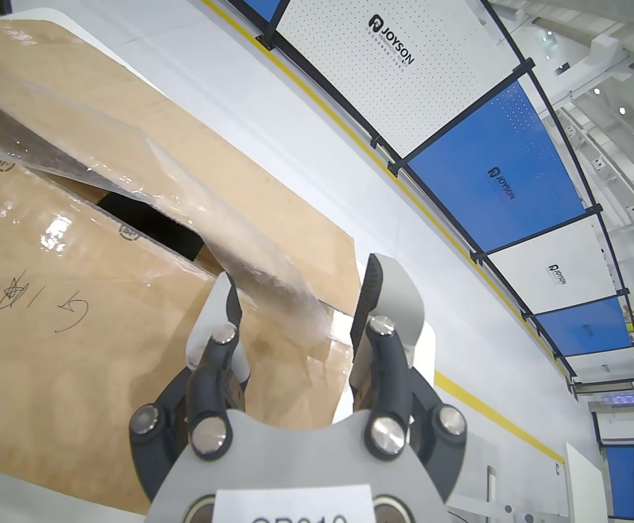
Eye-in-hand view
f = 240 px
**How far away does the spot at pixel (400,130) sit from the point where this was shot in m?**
Close to 2.09 meters.

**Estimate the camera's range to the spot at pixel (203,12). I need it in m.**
Roughly 1.52 meters from the viewpoint.

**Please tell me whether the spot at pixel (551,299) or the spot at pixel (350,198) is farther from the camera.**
The spot at pixel (551,299) sits farther back.

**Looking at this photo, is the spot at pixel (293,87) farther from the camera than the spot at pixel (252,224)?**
yes

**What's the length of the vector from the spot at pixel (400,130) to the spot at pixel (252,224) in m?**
I'd say 2.37 meters.

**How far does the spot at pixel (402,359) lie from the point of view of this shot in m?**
Approximately 0.08 meters.

